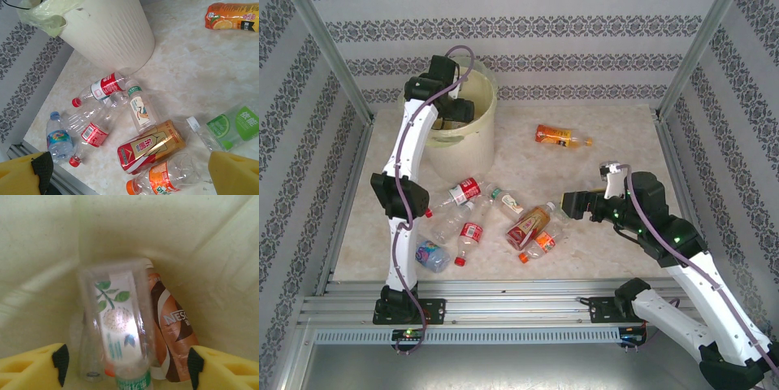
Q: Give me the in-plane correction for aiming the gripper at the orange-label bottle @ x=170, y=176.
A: You'd go 2.8 inches to the right and 6.9 inches down.
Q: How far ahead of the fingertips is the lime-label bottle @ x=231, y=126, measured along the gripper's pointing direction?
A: Still 6.1 inches.
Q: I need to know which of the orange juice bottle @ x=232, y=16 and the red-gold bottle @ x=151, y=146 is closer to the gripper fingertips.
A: the red-gold bottle
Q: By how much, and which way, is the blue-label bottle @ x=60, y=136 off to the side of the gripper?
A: Looks like 8.3 inches to the left.
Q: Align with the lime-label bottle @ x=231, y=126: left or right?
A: From what I can see, right.
